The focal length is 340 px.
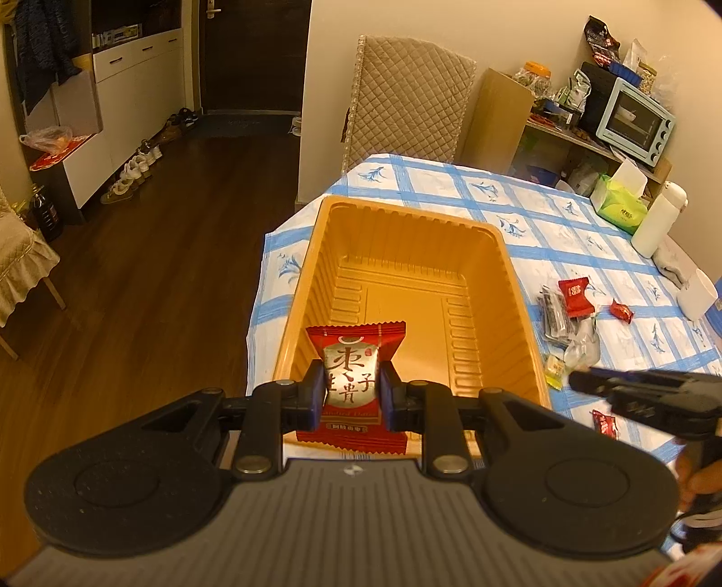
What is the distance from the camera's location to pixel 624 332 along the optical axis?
38.2cm

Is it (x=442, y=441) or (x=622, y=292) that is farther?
(x=622, y=292)

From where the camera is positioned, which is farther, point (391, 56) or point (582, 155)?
point (582, 155)

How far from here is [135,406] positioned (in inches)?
35.90

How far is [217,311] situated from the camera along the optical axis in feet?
4.028

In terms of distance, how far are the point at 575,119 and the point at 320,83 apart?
1.051 meters

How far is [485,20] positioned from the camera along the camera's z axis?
953mm

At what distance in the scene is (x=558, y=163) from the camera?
54.44 inches

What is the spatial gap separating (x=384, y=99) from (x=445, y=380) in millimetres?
1061

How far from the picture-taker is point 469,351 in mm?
333

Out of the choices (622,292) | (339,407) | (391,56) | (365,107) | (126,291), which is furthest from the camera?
(126,291)

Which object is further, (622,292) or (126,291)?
(126,291)

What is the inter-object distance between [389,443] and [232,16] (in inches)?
125.31

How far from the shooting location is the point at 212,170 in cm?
193.2

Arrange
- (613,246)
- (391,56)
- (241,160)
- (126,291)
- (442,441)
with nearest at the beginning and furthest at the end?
(442,441)
(613,246)
(391,56)
(126,291)
(241,160)

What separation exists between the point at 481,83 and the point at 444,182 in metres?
0.963

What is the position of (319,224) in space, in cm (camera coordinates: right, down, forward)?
(-3.4, -6.3, 33.9)

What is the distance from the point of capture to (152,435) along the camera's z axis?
62mm

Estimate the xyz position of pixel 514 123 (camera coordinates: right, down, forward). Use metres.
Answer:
(0.562, -0.562, 0.976)

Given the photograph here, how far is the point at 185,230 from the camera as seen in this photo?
1521mm

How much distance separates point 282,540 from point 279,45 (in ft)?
9.951

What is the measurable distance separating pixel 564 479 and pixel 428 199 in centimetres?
51.9

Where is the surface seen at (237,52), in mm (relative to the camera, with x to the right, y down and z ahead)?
(-995, -2011, 2272)
